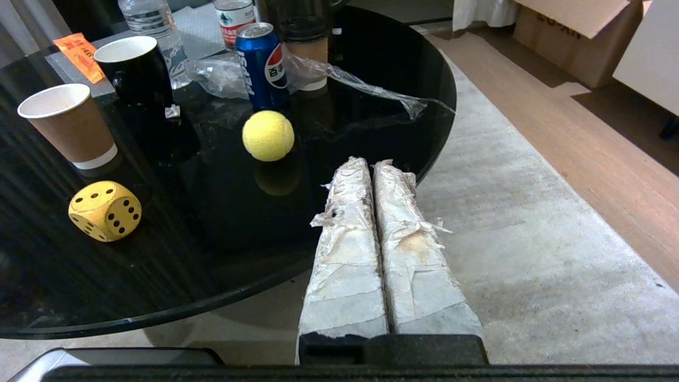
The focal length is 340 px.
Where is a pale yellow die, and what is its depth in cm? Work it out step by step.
Location: (105, 210)
Edge pixels: (83, 188), (129, 234)
Apparent span = sqrt((129 - 83)^2 + (234 - 188)^2) = 65 px
True span: about 6.8 cm
Distance = focal length * true span / apparent span = 340 * 6.8 / 65 = 35.6 cm
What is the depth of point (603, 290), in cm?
73.5
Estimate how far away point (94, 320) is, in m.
0.316
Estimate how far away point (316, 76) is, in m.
0.521
